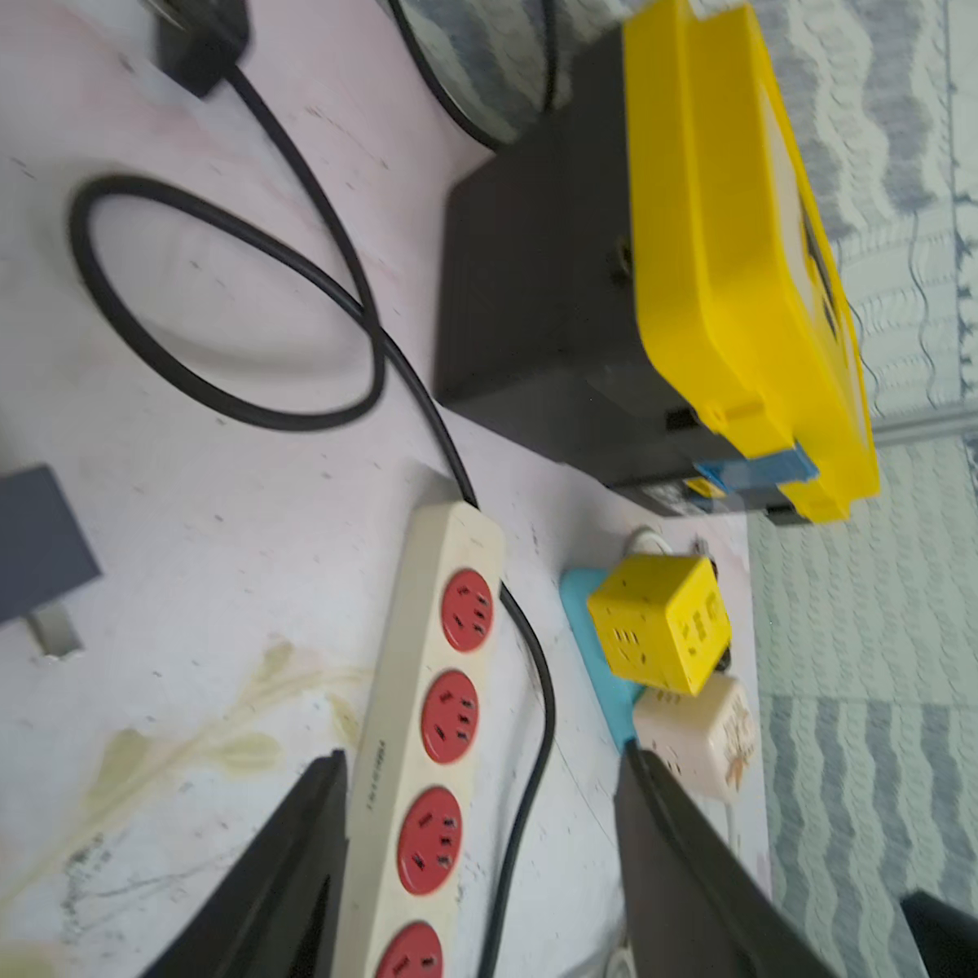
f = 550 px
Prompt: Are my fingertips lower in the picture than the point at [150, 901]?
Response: no

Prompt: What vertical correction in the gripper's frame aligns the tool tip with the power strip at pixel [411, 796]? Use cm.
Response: down: 12.4 centimeters

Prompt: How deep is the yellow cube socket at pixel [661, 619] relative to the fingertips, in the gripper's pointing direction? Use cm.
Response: about 18.5 centimeters

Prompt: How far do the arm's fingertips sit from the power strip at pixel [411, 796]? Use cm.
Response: about 15.2 centimeters

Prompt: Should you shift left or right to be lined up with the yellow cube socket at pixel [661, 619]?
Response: right

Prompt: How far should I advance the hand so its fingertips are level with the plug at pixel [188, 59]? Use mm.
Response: about 185 millimeters

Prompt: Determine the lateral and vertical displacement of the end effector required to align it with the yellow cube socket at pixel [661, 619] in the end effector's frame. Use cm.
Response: right: 10.2 centimeters, then down: 12.4 centimeters

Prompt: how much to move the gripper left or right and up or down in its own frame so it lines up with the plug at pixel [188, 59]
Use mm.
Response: left: 110 millimeters, then up: 126 millimeters

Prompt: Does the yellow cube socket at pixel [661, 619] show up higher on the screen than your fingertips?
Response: yes

